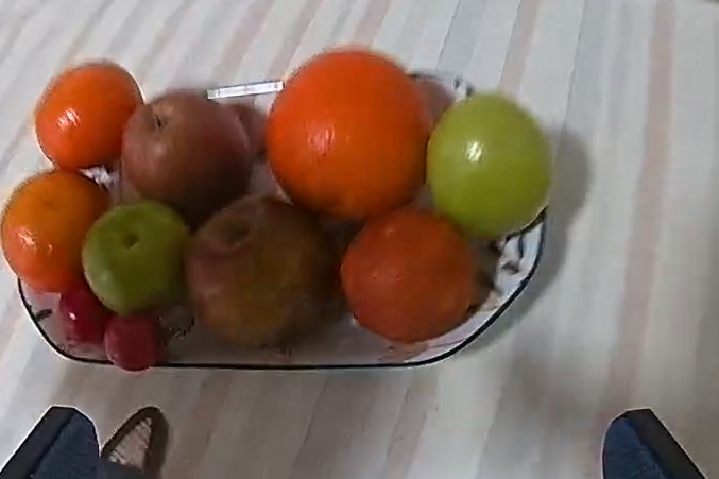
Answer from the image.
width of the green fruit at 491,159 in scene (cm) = 5.0
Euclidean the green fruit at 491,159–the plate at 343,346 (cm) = 10.1
